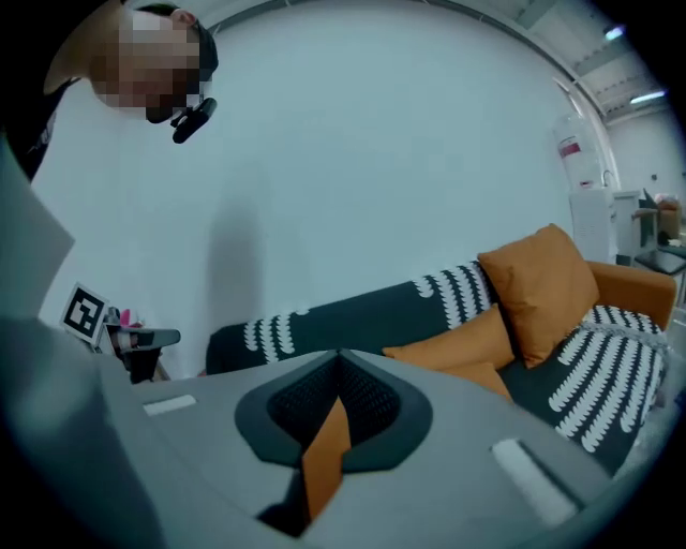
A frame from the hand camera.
(1) Give me the range from the camera to the point at (409,147). (Unit: centimetres) No need to be exact.
Solution: The point at (409,147) sits about 44 cm away.
(2) Compute the depth of the point at (244,194) in camera coordinates. (Unit: centimetres) No need to be exact.
Solution: About 47 cm.
(3) How far back from the lens is the point at (438,227)? (Unit: centimetres) No need to be exact.
Solution: Somewhere near 49 cm.
(4) Say the depth of the point at (214,295). (Unit: centimetres) No need to be exact.
Solution: It's about 53 cm away.
